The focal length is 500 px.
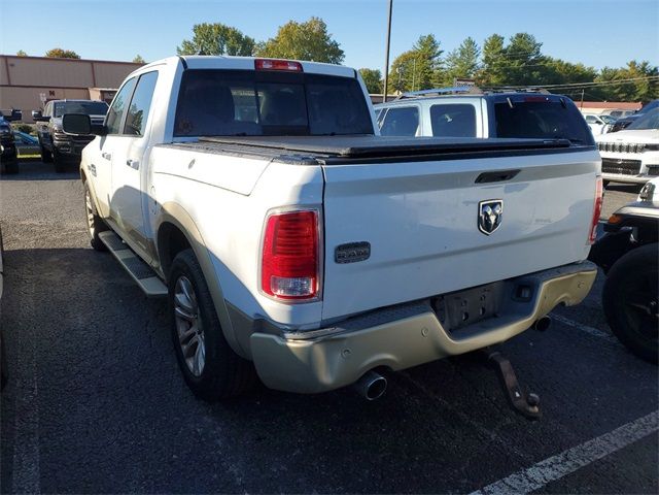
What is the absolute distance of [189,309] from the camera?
3.00m

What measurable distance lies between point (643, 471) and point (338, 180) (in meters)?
2.15

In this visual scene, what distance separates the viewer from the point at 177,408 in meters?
2.97

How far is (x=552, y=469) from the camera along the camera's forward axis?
253 centimetres

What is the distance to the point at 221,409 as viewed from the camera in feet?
9.70

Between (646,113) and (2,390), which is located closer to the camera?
(2,390)

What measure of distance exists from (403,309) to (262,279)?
0.68 metres

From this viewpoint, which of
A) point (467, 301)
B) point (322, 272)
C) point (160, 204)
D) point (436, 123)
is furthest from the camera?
point (436, 123)

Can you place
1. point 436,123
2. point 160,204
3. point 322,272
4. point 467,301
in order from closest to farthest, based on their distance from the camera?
point 322,272, point 467,301, point 160,204, point 436,123

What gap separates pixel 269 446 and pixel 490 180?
5.86 ft

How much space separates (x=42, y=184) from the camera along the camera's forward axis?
1212 cm

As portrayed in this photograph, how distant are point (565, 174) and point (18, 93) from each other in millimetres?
61005

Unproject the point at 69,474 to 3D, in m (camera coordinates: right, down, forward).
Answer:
(-1.25, 1.09, 2.42)

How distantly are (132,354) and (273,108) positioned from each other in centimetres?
217

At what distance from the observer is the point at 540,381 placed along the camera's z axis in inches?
133

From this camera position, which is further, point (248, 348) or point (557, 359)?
point (557, 359)

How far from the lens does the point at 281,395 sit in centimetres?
312

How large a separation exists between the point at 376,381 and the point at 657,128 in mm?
10444

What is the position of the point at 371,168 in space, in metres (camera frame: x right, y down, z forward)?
(0.18, -0.33, 2.13)

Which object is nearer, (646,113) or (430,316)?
(430,316)

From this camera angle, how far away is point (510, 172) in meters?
2.54

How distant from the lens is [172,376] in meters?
3.33

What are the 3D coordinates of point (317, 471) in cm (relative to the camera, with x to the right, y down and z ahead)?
(-6, 110, 248)
